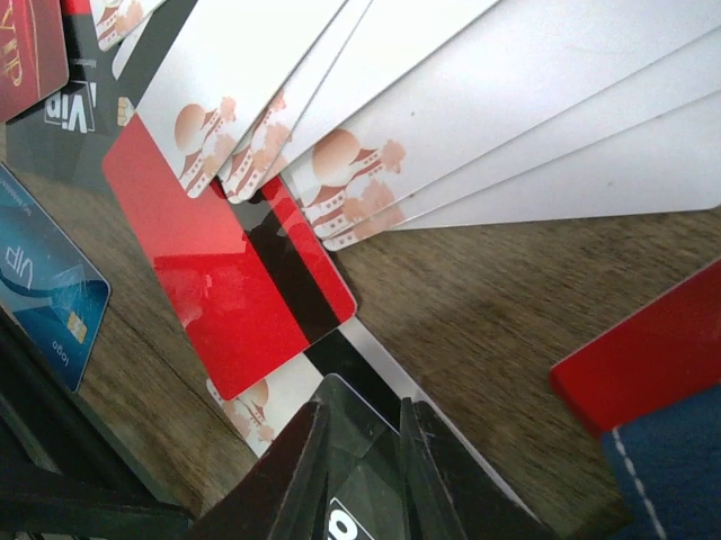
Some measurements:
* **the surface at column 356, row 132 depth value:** 9.4 centimeters
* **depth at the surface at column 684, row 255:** 7.1 centimeters
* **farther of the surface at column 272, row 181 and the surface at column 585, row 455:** the surface at column 272, row 181
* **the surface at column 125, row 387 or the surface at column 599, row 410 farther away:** the surface at column 125, row 387
